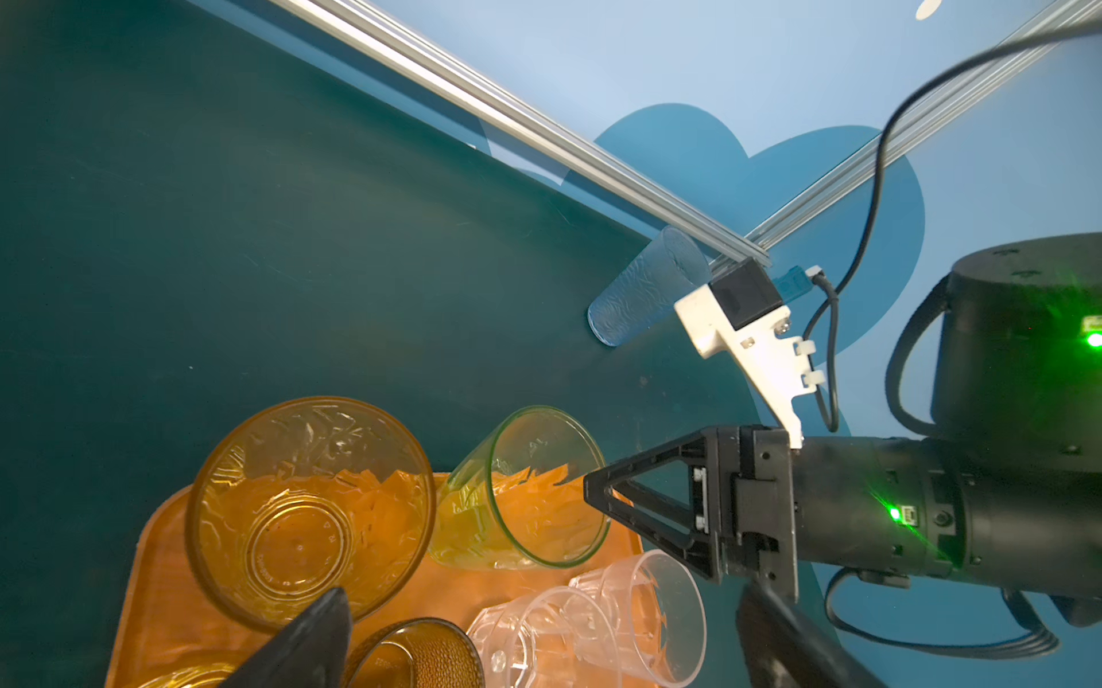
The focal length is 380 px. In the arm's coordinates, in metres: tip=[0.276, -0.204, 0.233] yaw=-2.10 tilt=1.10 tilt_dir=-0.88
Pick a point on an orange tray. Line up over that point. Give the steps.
Orange tray: pixel (174, 626)
Where the gripper would land: (347, 617)
Error right in the picture ≈ -0.085 m
Error up in the picture ≈ -0.005 m
Picture right, in the arm's axes = (cos(yaw), sin(yaw)) = (cos(-2.10), sin(-2.10)) = (-0.505, -0.863)
Picture up, in the arm's axes = (-sin(yaw), cos(yaw)) = (0.863, -0.505)
Move = error right · picture right + error up · picture up = -0.085 · (-0.505, -0.863) + (-0.005) · (0.863, -0.505) = (0.039, 0.076) m
Goal = tip + move = (0.276, -0.204) + (0.039, 0.076) = (0.315, -0.128) m
Length of the move = √(0.039² + 0.076²) = 0.085 m
Lined up before the move (within 0.02 m)? 0.085 ≥ 0.02, so no
